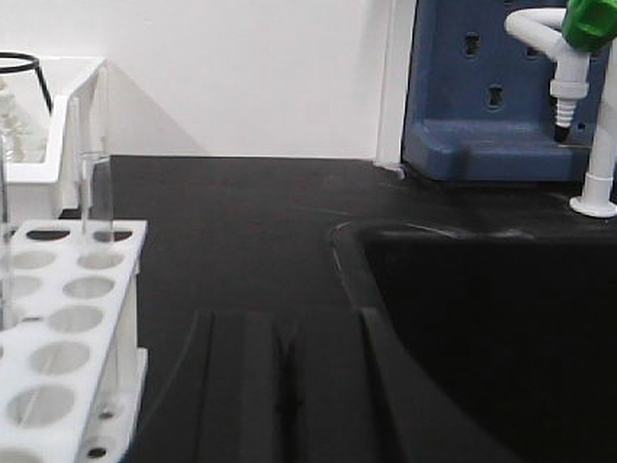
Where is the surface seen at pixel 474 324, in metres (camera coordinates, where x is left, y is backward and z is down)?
(-0.152, -0.682, 0.085)

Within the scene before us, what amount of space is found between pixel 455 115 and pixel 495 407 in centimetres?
30.8

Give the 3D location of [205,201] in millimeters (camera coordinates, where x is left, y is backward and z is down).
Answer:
(100, -695, -30)

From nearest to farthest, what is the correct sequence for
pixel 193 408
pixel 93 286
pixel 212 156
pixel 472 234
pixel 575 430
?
pixel 193 408 → pixel 93 286 → pixel 472 234 → pixel 575 430 → pixel 212 156

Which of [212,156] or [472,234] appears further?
[212,156]

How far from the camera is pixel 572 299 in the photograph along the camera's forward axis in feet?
2.237

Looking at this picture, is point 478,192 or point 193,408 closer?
point 193,408

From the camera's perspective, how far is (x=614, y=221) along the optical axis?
701 millimetres

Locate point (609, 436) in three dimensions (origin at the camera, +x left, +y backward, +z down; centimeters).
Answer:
(-29.5, -74.5, 20.0)

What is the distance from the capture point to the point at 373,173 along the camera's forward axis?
78.9cm

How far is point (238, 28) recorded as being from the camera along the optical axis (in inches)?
30.18

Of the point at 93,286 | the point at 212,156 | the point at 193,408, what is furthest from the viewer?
the point at 212,156

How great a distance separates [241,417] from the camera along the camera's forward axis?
0.088m

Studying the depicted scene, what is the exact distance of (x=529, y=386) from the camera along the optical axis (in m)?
0.715

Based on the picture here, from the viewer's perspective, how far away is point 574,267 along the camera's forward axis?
67.0 centimetres

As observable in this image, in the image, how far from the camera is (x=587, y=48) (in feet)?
1.576

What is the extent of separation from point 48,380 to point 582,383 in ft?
1.898

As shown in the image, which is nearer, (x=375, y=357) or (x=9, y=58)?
(x=375, y=357)

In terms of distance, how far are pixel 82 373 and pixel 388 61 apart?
0.594 metres

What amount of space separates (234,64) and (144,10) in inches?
4.40

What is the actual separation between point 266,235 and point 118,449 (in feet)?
0.961

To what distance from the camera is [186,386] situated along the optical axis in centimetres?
9.6

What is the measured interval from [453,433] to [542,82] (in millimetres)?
773
